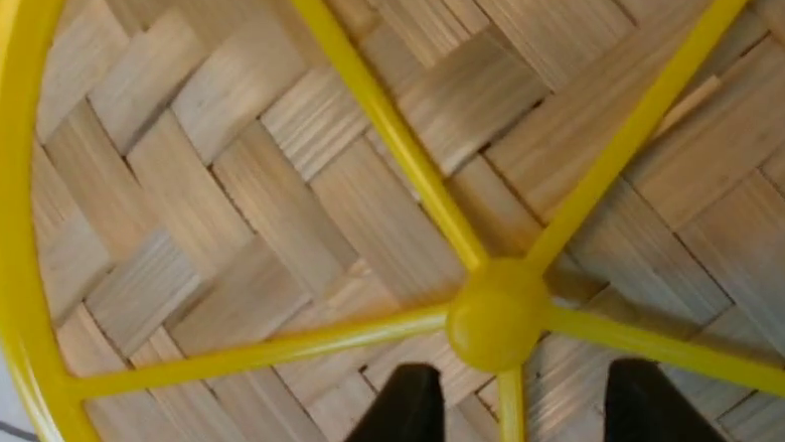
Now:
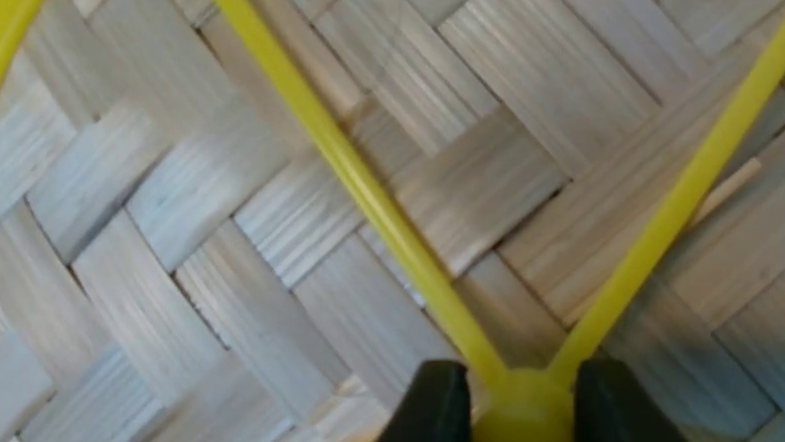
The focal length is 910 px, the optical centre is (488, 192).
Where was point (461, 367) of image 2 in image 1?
on the gripper
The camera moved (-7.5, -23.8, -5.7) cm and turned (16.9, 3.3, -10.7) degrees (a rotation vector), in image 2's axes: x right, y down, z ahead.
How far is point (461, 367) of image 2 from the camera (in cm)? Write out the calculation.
Same point in image 1: it moves with the camera, so can't triangulate
Depth by eye ≈ 11.3 cm
